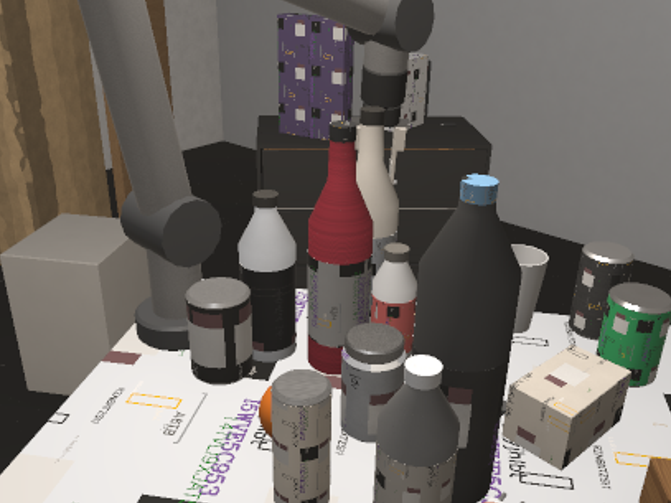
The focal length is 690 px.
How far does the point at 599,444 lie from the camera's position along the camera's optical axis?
2.411 feet

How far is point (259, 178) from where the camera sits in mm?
1831

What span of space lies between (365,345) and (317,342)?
15.3cm

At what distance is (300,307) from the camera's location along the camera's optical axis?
1.000 m

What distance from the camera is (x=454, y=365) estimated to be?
1.919ft

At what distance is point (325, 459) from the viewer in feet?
2.027

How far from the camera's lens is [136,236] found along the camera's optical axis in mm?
864

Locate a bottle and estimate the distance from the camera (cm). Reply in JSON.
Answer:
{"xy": [269, 279], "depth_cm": 82.4}

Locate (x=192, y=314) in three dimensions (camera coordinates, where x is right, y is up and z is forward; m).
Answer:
(-0.162, -0.071, 0.793)

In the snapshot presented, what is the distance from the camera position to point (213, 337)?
79.3cm

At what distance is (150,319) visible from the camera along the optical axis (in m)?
0.895

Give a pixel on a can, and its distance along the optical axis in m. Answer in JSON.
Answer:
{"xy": [635, 330], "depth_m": 0.797}

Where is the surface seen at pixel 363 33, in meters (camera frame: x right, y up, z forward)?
(0.040, 0.304, 0.979)

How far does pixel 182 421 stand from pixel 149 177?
0.912 feet
